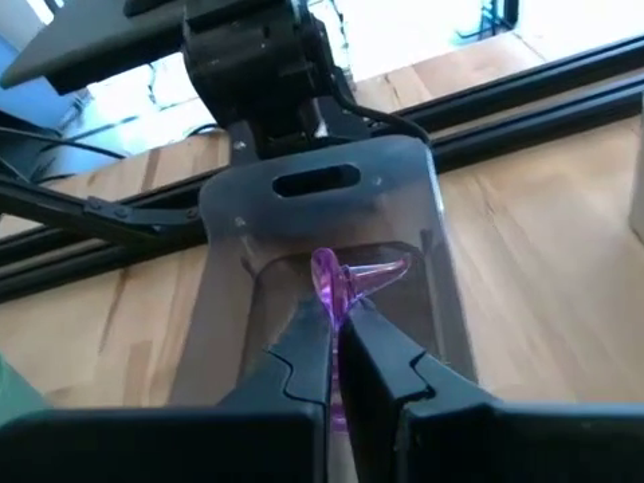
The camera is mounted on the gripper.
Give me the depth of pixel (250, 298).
304 mm
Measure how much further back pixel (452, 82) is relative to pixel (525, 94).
67 mm
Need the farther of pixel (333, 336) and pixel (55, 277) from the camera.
Pixel (55, 277)
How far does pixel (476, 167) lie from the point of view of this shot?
341 mm
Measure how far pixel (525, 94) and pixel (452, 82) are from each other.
85 mm
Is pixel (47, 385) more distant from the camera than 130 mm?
Yep
